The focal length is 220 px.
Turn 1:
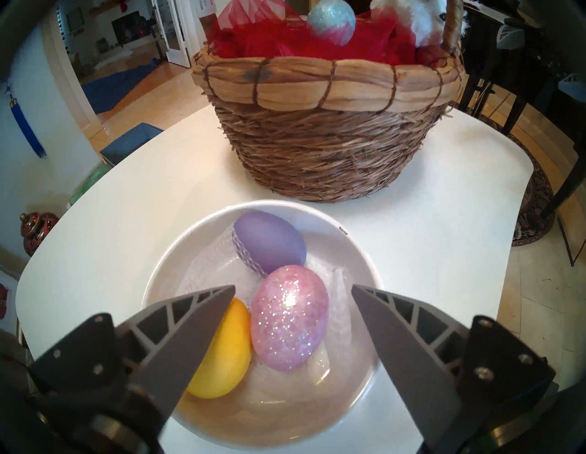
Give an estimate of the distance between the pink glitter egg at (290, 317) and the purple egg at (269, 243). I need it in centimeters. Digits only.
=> 5
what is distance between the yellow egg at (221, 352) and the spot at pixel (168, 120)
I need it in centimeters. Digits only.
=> 233
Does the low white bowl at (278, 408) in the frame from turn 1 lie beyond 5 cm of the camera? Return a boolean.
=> true
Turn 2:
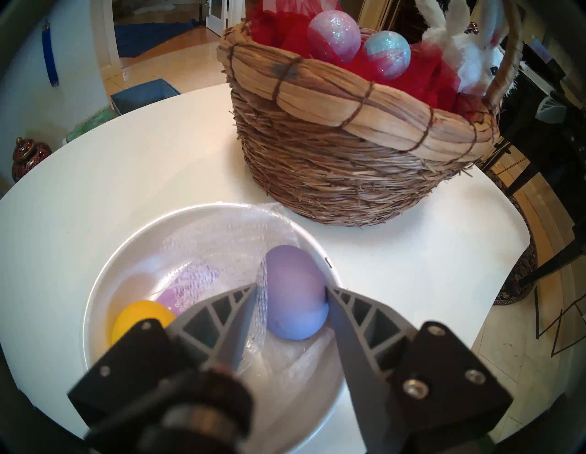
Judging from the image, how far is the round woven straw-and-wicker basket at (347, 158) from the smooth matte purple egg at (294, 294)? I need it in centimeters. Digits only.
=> 9
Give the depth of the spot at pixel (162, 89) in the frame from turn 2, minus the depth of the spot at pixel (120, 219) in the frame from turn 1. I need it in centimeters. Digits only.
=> 97
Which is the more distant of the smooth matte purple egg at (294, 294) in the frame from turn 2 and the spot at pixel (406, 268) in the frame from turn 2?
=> spot at pixel (406, 268) in the frame from turn 2
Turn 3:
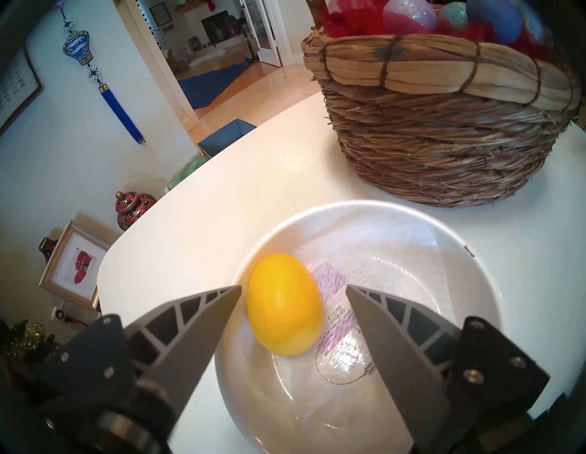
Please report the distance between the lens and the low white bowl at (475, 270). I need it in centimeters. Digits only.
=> 10
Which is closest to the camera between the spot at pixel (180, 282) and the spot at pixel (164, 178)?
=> spot at pixel (180, 282)
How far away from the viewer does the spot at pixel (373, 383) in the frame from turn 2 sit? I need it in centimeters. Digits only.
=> 6
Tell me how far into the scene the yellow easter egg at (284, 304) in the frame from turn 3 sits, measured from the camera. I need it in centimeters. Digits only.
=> 11
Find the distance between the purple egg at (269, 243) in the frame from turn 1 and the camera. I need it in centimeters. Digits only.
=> 14
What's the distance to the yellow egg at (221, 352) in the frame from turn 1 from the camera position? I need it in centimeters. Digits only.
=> 10
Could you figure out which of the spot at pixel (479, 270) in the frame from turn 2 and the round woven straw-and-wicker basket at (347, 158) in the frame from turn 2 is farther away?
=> spot at pixel (479, 270) in the frame from turn 2
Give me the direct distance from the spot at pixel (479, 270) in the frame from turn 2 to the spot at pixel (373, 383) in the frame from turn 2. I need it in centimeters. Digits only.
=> 24
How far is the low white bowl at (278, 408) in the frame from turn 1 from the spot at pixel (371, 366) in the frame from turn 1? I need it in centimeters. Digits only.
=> 6
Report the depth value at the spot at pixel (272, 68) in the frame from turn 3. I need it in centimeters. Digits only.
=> 298
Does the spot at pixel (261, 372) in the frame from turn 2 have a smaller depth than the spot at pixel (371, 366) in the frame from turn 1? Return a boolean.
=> false
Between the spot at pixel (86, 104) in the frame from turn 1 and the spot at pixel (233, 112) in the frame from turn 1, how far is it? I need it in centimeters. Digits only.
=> 270
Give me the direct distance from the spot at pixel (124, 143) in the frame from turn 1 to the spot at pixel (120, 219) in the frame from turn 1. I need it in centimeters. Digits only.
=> 137
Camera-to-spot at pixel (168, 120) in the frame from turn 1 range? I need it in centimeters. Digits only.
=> 188
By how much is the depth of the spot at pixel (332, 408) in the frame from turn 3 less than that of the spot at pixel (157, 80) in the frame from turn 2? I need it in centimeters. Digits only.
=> 104
